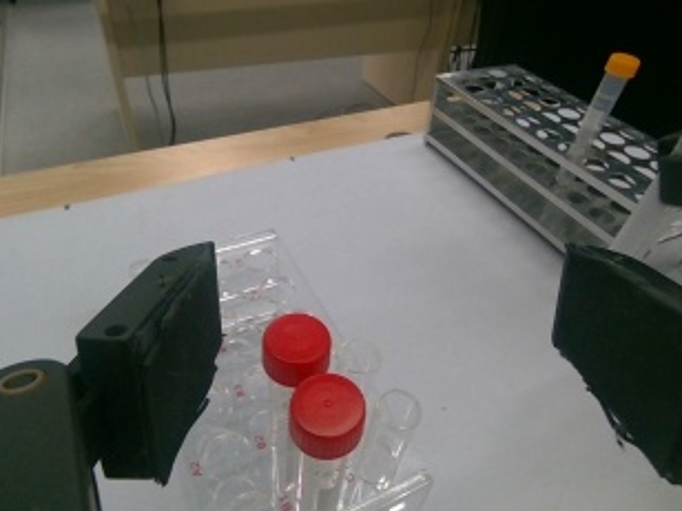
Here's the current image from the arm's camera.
Suppose the planner flips the frame vertically. Which side, right or left, holds the orange cap seen at (623, 63)? Return JSON.
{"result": "right"}
For a vector drawn from the orange cap seen at (623, 63) to the red cap seen at (326, 403) in image coordinates, does its horizontal component point right or left? Return JSON.
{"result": "left"}
